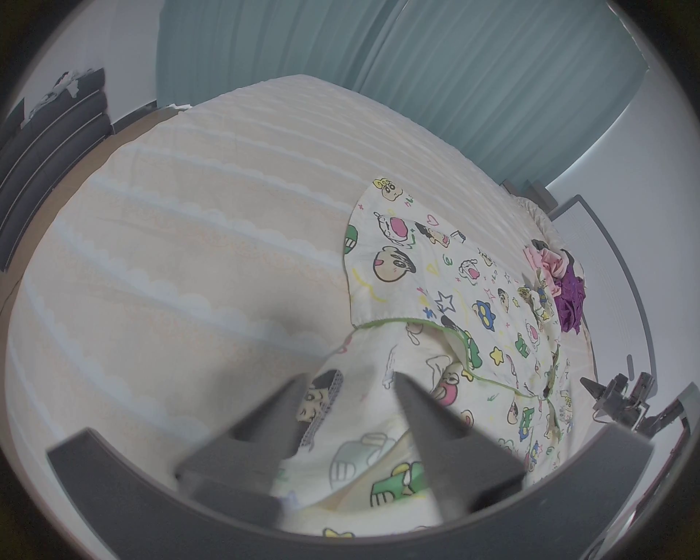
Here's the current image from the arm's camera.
In this image, is the spot at x=374, y=235 over 500 mm away from the camera? (yes/no)
no

Going by depth from the camera, is the spot at x=212, y=384 the nearer one relative to the spot at x=369, y=224? (yes/no)
yes

what is distance of the spot at x=201, y=222 to the camera
No need to be exact. Reply in plain English.
The spot at x=201, y=222 appears at a camera distance of 137 mm.

Depth to the spot at x=452, y=148, please. No need to be exact. Reply in plain English.
Measured from the camera, the spot at x=452, y=148 is 776 mm away.

Could you estimate how far the spot at x=409, y=258 is from the camera? No need to be exact. Reply in plain English.
From the lens, the spot at x=409, y=258 is about 179 mm away.

Distance of the spot at x=470, y=253 from the lens? No need to be exact. Reply in plain English.
Measured from the camera, the spot at x=470, y=253 is 267 mm away.

